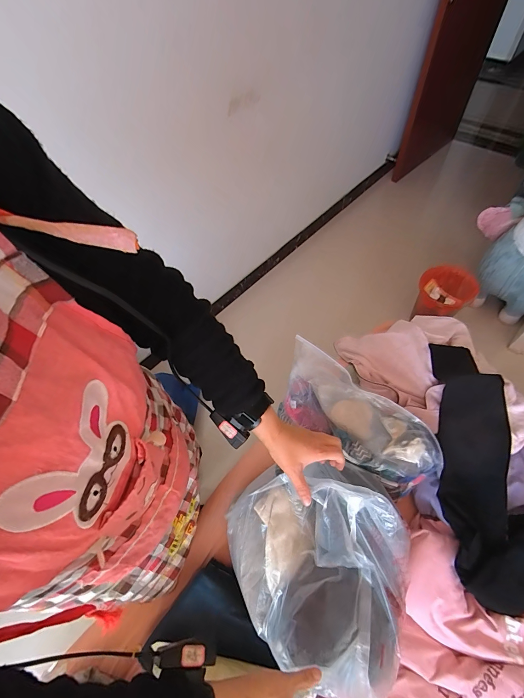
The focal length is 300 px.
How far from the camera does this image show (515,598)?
51.0 centimetres

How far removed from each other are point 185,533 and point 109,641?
23.9 centimetres

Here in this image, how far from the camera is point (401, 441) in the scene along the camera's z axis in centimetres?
64.7

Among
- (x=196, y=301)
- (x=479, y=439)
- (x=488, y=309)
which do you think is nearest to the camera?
(x=196, y=301)

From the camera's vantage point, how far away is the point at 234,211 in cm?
182.5

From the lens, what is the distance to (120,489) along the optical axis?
0.308 metres

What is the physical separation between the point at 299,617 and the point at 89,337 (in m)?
0.547

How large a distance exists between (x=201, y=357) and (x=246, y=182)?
1.638 metres

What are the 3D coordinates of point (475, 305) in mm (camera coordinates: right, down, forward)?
(1240, -214, 1787)

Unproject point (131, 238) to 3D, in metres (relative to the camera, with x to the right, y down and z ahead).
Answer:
(-0.090, -0.070, 0.227)

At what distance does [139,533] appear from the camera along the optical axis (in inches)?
15.50

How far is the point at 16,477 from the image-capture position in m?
0.198

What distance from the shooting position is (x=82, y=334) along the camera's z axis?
9.72 inches

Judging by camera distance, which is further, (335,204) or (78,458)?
(335,204)

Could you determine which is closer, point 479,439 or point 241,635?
point 241,635

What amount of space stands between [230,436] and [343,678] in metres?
0.409

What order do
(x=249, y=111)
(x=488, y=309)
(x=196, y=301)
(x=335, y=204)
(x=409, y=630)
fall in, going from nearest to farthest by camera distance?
(x=196, y=301), (x=409, y=630), (x=249, y=111), (x=488, y=309), (x=335, y=204)

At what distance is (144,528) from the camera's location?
0.397 meters

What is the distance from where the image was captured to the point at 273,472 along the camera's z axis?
63.4 cm

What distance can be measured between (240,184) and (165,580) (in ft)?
5.876

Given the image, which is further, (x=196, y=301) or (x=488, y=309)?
(x=488, y=309)

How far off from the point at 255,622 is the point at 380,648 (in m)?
0.225

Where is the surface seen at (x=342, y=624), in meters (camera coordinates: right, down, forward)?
(0.132, 0.455, 0.418)
